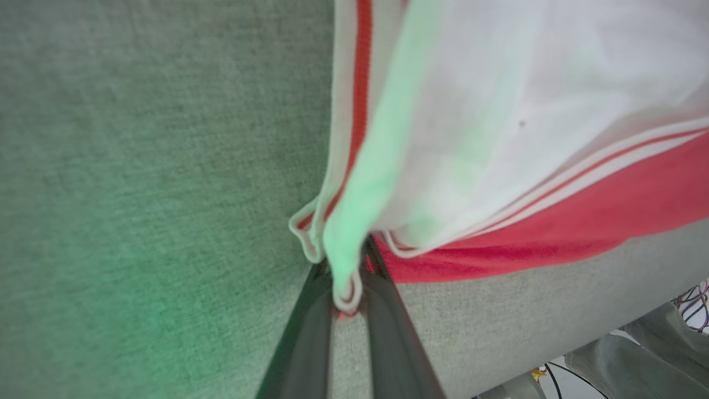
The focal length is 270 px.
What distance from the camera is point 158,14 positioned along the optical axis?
0.052 meters

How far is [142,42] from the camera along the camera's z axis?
5.2cm

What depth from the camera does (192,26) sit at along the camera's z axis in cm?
5.4

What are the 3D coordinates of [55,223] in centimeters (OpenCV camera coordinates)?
(-6.6, 0.7, 5.7)

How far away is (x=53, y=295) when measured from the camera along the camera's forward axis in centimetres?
6.1

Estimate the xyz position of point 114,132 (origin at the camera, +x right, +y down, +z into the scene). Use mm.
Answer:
(-51, -13, 56)

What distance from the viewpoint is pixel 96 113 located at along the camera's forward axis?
2.12 inches

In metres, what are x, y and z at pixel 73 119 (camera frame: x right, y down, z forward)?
(-0.057, -0.015, 0.053)

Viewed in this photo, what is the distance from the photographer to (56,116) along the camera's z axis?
0.052 metres

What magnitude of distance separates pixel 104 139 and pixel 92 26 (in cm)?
2.2

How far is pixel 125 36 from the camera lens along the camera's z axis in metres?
0.051

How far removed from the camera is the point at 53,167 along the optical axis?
5.4 cm

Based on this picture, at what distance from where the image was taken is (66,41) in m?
0.048
